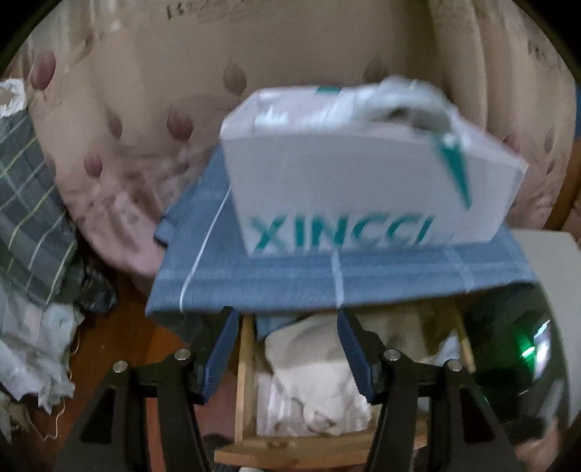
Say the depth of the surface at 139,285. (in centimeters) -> 63.4 cm
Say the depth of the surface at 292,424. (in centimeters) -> 25.8 cm
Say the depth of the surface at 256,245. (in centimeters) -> 18.6 cm
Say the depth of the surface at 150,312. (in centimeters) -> 16.9 cm
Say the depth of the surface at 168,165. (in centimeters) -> 42.2 cm
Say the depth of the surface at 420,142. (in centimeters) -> 11.0 cm
